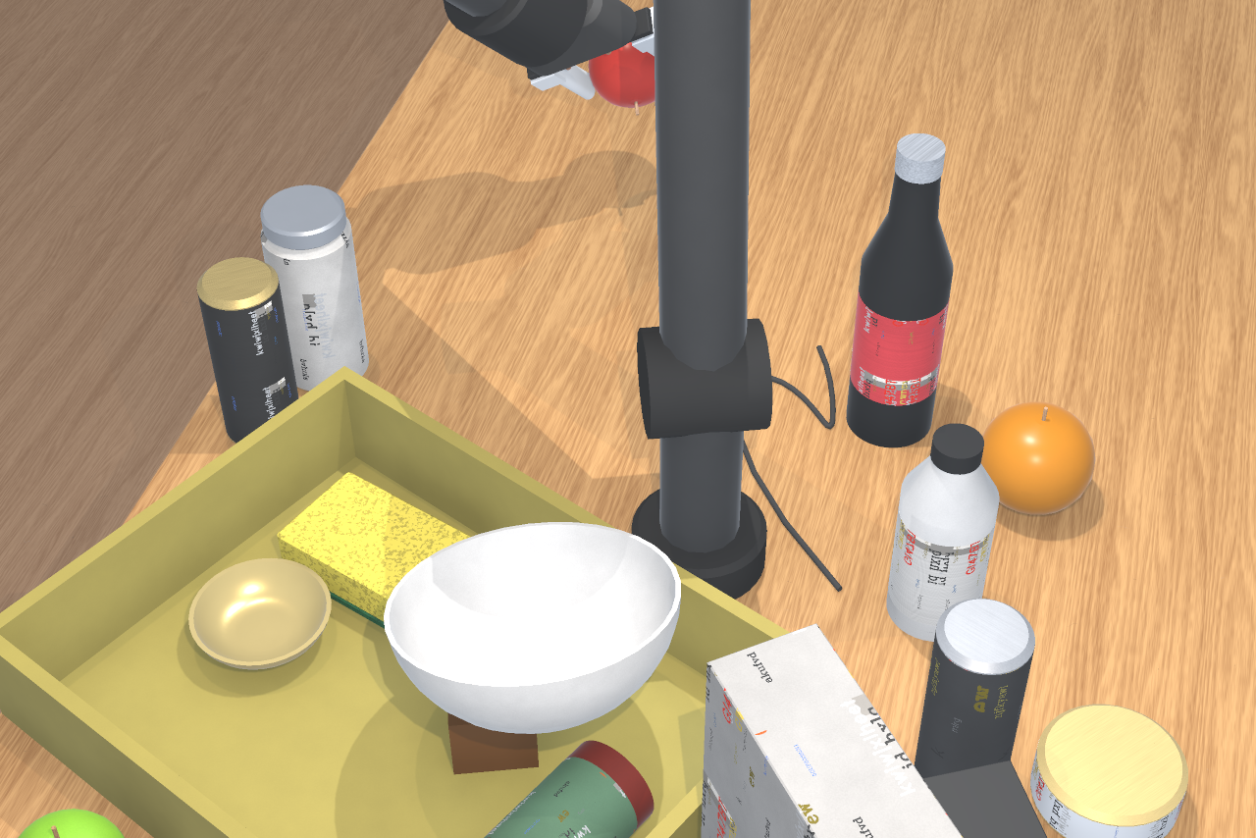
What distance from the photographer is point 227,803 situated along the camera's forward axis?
1104 mm

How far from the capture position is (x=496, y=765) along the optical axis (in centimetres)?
111.6

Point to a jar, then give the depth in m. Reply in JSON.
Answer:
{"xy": [316, 281], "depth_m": 1.288}

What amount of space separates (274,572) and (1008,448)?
47.8 centimetres

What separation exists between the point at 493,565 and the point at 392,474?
182 millimetres

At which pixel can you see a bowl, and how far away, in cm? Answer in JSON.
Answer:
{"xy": [535, 624], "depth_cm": 113.2}

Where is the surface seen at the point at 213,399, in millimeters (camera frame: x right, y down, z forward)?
(-296, -14, 1360)

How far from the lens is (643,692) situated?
1162 millimetres

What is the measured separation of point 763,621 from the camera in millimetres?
1108

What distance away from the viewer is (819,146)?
5.184 ft

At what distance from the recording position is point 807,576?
1.233 m

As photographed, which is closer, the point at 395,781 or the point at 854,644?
the point at 395,781

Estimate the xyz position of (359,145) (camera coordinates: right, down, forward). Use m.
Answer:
(-0.394, -0.402, 2.802)

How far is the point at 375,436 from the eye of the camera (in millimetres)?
1278

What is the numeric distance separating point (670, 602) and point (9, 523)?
139.5 centimetres

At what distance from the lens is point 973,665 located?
39.75 inches

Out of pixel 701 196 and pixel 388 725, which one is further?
pixel 388 725

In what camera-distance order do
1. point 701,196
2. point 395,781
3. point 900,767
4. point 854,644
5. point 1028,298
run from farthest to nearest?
point 1028,298 → point 854,644 → point 395,781 → point 701,196 → point 900,767
